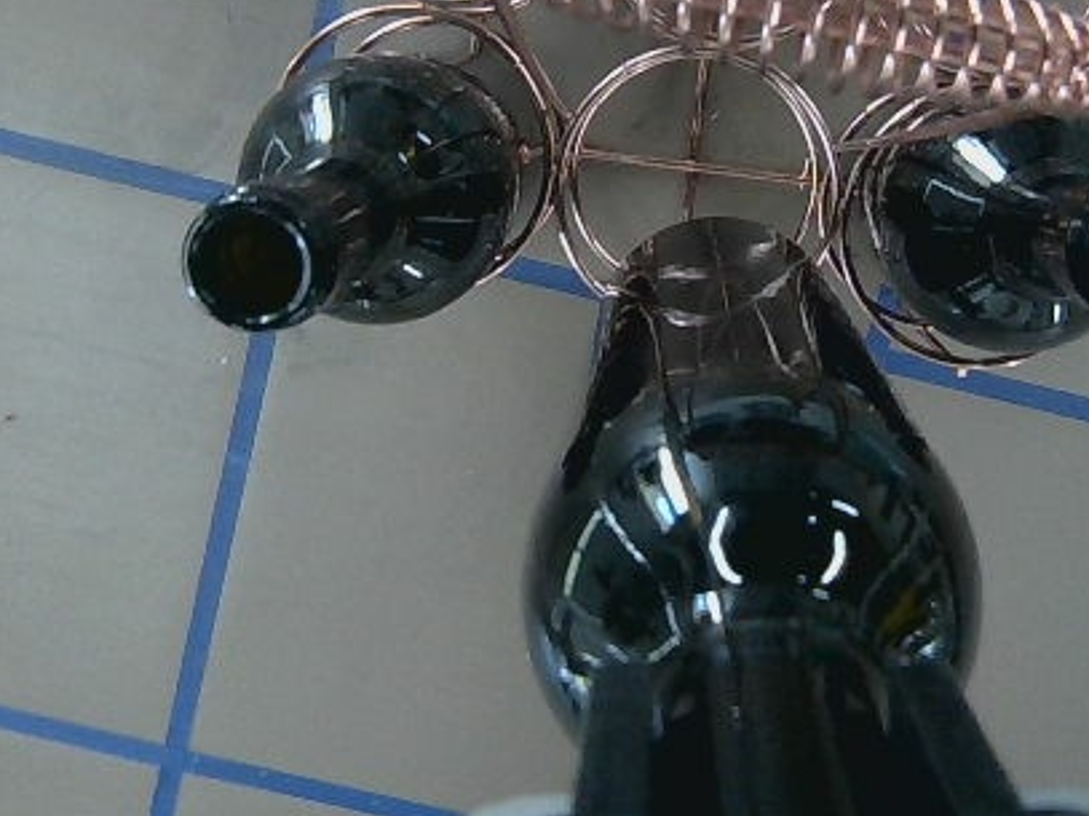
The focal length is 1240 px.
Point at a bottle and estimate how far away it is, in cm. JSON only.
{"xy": [367, 212], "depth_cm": 26.8}
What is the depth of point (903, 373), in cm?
49.5
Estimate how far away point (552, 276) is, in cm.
48.8
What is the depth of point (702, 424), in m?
0.185
